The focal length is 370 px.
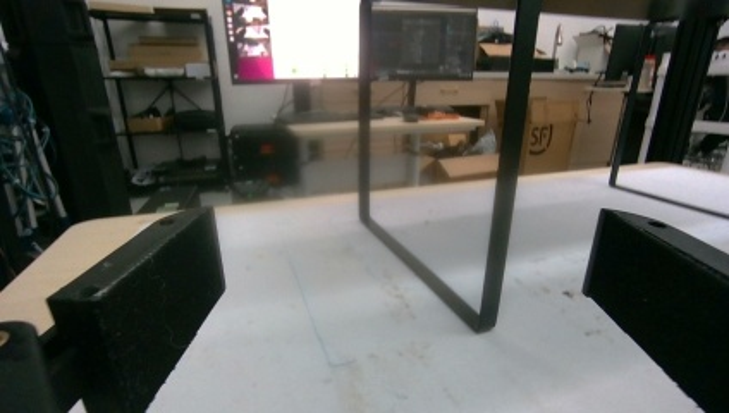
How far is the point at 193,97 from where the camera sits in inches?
112.32

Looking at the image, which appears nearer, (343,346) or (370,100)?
(343,346)

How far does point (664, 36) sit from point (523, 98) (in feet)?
10.089

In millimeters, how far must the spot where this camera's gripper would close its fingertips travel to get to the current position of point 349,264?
186

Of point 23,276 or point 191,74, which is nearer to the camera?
point 23,276

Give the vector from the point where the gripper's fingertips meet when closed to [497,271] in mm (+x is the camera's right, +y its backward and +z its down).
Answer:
(61, -86, 26)

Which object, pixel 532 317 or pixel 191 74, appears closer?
pixel 532 317

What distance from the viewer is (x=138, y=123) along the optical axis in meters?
2.591

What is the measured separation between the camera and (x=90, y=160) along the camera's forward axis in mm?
1753

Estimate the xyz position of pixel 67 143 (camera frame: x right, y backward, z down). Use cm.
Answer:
(-138.5, -172.5, -29.7)

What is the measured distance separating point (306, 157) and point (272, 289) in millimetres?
1490

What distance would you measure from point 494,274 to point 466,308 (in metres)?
0.039

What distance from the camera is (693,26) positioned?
1.155 m

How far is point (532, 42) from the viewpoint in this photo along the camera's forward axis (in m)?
0.162

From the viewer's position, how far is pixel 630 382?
0.179 metres

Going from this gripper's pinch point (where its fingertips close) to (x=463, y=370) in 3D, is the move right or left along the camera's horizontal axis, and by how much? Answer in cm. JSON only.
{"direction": "right", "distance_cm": 4.0}

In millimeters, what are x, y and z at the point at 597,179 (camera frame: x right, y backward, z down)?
(335, -537, -40)

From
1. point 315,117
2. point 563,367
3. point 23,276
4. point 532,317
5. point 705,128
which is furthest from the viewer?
point 705,128

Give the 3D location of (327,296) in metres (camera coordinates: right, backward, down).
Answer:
(-0.025, -0.252, 0.060)

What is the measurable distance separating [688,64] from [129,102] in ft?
10.512

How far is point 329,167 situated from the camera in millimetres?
1823

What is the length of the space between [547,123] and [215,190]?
2.282 metres

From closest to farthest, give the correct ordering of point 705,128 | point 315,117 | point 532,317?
point 532,317, point 315,117, point 705,128

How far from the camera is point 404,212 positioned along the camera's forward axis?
1.329 ft

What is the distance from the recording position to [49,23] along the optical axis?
1.556m

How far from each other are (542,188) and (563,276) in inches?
9.65

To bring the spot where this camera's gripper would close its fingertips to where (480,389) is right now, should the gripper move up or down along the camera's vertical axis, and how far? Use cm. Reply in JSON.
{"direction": "down", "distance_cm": 7.9}
